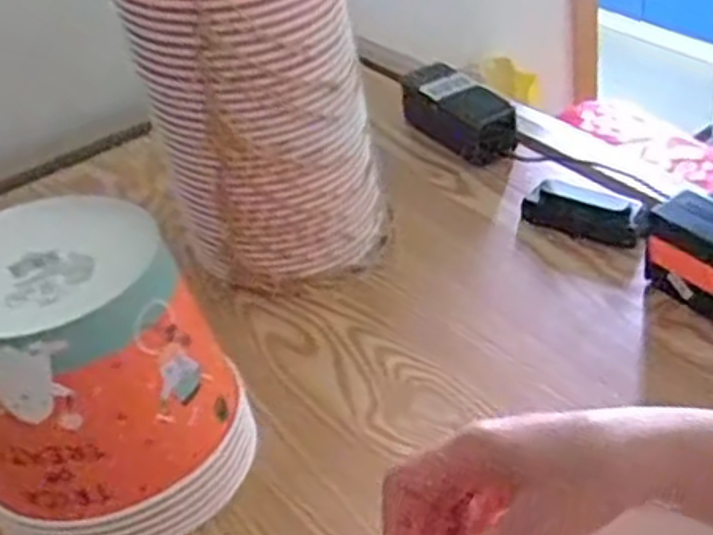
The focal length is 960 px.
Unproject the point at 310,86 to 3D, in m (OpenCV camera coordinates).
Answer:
(-0.030, -0.130, 0.713)

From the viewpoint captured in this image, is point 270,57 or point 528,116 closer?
point 270,57

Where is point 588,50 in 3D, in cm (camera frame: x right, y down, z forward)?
(51.3, -48.4, 208.7)

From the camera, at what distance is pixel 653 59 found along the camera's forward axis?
102.89 inches

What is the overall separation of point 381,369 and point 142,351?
8.18 inches

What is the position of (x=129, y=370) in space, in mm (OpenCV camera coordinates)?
(-121, 57, 557)

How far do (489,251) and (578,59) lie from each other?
1.399m

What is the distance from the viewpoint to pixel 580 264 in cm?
77.3

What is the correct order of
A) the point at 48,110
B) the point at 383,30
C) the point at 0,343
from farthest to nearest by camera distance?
the point at 383,30
the point at 48,110
the point at 0,343

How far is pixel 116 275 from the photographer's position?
1.859 feet

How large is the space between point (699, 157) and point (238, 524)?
2.587 feet

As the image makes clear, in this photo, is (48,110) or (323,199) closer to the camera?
(323,199)

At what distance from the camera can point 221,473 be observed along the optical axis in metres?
0.636

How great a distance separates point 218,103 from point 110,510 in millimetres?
285

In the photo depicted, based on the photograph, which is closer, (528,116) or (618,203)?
(618,203)

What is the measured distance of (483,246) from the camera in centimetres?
81.7

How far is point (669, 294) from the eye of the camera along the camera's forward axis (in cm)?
71.4

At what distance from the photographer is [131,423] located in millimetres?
573

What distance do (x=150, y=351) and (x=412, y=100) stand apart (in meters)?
0.458

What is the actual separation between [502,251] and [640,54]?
79.41 inches

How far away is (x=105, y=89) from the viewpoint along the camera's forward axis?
1044 mm

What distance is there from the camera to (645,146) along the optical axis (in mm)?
1248

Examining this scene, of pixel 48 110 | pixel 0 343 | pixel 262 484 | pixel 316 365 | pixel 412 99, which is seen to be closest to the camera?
pixel 0 343
